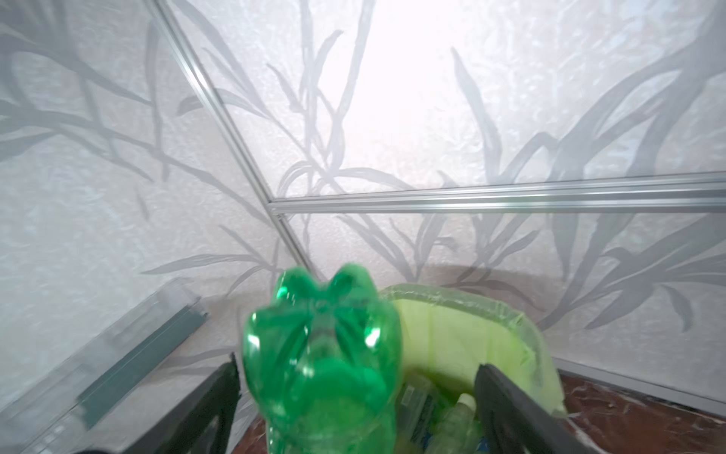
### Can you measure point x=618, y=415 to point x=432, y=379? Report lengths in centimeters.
Around 31.0 centimeters.

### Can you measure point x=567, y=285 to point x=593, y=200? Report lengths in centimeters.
Around 18.0 centimeters.

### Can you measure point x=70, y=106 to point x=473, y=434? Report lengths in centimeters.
Around 88.5 centimeters.

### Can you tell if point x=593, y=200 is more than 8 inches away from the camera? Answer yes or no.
Yes.

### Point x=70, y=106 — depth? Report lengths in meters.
I'd estimate 0.471 meters.

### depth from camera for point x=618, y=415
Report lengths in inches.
17.4 inches or so.

